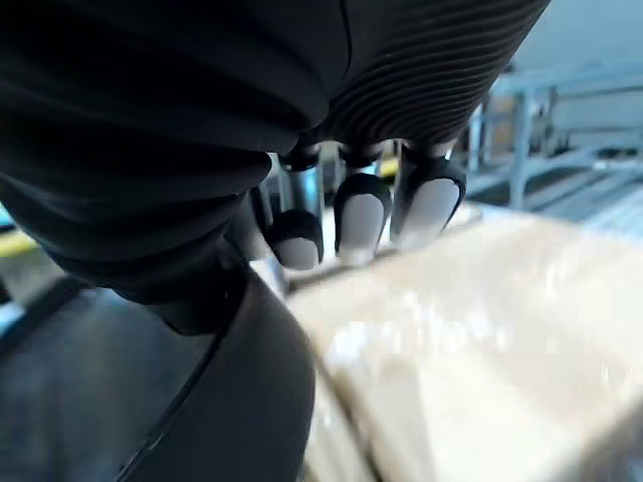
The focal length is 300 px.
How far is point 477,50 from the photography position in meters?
0.062

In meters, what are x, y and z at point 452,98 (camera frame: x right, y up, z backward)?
(0.033, 0.038, -0.074)

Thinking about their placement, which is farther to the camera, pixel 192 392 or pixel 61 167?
pixel 192 392

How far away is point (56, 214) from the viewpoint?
4.9 centimetres

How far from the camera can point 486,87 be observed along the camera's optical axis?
0.074 m

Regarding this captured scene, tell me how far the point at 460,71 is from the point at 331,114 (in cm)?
3.0

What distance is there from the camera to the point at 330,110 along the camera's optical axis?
0.077m

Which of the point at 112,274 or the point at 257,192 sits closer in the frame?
the point at 112,274

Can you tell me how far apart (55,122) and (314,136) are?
0.063 metres

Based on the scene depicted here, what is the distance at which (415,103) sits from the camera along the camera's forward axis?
2.93 inches

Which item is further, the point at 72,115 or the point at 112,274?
the point at 112,274

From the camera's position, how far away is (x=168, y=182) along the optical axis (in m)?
0.049

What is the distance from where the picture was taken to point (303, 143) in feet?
0.309

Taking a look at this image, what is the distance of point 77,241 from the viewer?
0.051m

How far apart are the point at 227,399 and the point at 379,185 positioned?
3.01 inches

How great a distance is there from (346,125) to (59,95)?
63 mm

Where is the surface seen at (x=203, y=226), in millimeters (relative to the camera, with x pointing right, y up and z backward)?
(-22, 6, -60)

